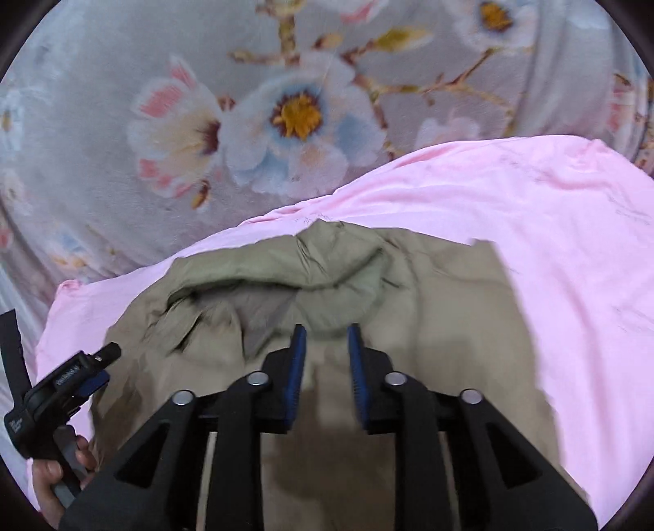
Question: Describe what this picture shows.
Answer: A khaki garment lies on pink cloth over a grey floral fabric, with black gripper jaws in front and a hand holding a black device at the lower left.

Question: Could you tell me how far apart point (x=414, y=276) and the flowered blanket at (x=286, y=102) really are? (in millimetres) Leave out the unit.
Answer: 246

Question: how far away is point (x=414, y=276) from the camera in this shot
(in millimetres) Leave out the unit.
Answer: 195

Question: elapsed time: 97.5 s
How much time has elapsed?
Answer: The elapsed time is 97.5 seconds.

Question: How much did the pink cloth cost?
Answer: Can't tell from a photo.

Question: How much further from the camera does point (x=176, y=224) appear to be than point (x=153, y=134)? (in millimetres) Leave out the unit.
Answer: 132

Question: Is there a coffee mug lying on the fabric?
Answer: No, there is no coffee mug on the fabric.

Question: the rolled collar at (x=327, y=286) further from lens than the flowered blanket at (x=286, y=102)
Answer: No

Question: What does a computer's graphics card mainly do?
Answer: It mainly produces the images shown on the screen.

